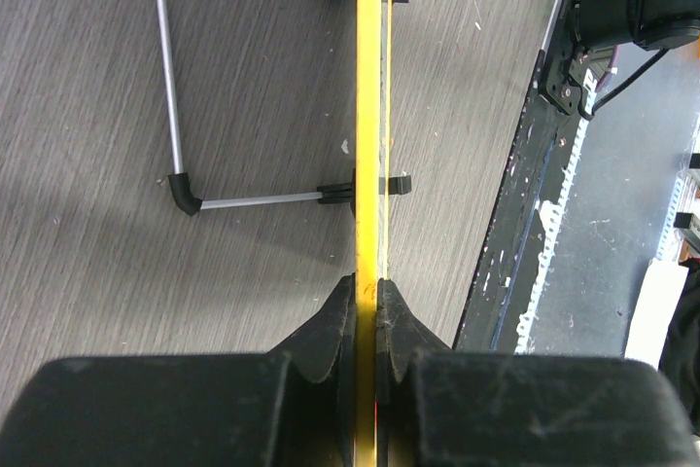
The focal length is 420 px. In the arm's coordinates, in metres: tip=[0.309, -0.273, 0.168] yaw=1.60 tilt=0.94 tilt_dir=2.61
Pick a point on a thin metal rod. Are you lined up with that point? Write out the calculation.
Thin metal rod: at (169, 85)
Spot straight below the gripper: (228, 240)
Gap right in the image ≈ -0.032 m
Gap up in the image ≈ 0.092 m
Image right, in the arm's axes = (cos(yaw), sin(yaw)) = (cos(1.60), sin(1.60)) = (-0.029, 1.000)
Image up, in the arm's axes = (-sin(yaw), cos(yaw)) = (-1.000, -0.029)
Move = gap right × image right + gap up × image up = -0.032 × (-0.029, 1.000) + 0.092 × (-1.000, -0.029) = (-0.091, -0.035) m
New position = tip + move = (0.309, -0.273) + (-0.091, -0.035) = (0.218, -0.308) m
Length of the move = √((-0.091)² + (-0.035)²) = 0.097 m
Lined up (within 0.02 m)? 0.097 ≥ 0.02, so no
